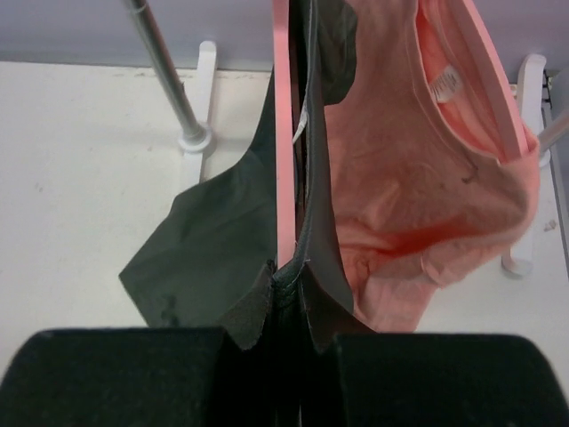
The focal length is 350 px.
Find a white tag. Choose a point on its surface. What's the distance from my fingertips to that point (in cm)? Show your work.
Where the fingertips would meet: pixel (288, 261), depth ≈ 14.9 cm
White tag: pixel (445, 86), depth ≈ 30.6 cm
Ahead = object depth − fingertip depth = 30.6 − 14.9 = 15.7 cm
Right of the fingertips ≈ 13.8 cm
Down from the fingertips ≈ -13.5 cm
Straight-line distance = √(ahead² + right² + down²) = √(15.7² + 13.8² + (-13.5)²) = 24.9 cm
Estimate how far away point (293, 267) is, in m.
0.12
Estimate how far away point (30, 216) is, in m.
0.53
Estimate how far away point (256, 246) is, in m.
0.51
